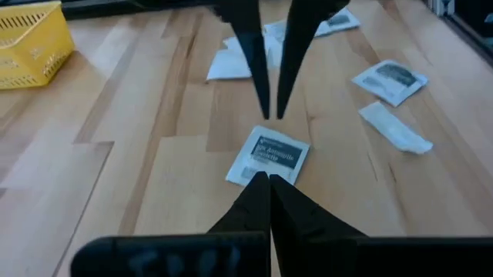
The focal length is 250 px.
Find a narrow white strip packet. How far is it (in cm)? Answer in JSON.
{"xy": [406, 141], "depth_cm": 19.4}
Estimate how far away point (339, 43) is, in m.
0.291
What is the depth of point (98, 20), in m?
0.407
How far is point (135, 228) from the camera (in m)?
0.172
